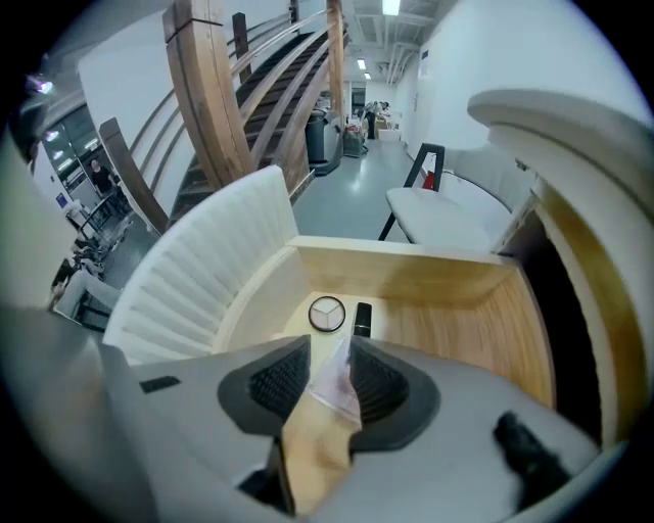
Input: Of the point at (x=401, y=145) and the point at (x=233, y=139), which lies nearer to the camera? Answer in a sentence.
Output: I'd say the point at (x=233, y=139).
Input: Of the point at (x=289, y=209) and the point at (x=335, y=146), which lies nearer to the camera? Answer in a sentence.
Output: I'd say the point at (x=289, y=209).
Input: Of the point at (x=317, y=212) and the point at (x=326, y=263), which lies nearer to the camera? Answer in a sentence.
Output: I'd say the point at (x=326, y=263).
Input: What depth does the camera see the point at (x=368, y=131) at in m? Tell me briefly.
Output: Roughly 3.27 m.
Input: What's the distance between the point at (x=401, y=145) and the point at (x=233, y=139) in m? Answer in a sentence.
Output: It's about 3.87 m.
